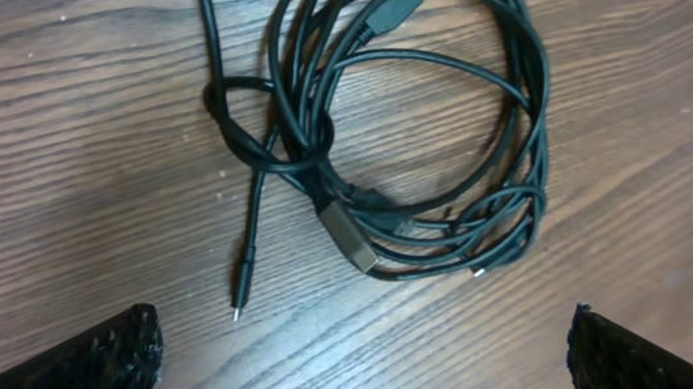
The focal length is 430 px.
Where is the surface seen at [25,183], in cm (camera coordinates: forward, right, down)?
(18.5, -13.5, -0.5)

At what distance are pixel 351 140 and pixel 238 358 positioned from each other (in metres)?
0.127

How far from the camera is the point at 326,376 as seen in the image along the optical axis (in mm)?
241

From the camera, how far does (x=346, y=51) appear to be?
0.193m

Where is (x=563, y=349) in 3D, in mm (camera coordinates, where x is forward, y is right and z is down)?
(281, 147, 105)

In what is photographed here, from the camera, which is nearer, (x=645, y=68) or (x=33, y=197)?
(x=33, y=197)

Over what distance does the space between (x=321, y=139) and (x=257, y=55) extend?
0.050 m

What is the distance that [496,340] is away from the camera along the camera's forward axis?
265 mm

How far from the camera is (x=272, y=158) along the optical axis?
0.163 metres

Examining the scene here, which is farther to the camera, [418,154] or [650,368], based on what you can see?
[418,154]

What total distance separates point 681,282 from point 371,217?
25.7 centimetres

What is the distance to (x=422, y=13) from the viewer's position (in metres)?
0.207

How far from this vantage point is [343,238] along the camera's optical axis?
0.518 ft

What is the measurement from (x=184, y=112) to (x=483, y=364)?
0.746 ft

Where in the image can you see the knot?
(232, 102)

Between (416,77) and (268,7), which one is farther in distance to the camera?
(416,77)

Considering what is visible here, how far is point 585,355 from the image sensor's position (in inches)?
3.45

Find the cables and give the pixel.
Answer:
[529, 102]

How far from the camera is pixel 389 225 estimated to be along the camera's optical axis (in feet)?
0.693
